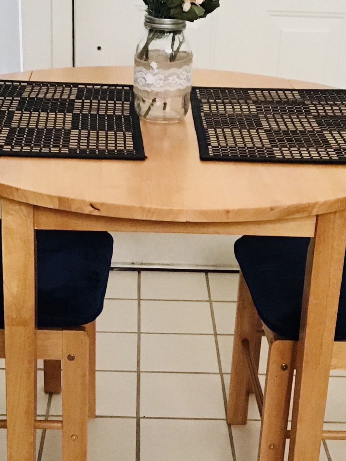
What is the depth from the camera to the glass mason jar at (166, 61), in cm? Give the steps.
Edge pixels: (166, 18), (160, 122)
Physical size across the view ≈ 20.6 cm
Size in pixels = √((166 - 160)² + (122 - 18)²) = 104 px
Focal length ≈ 830 px
Depth = focal length · physical size / size in pixels = 830 · 20.6 / 104 = 164.4 cm
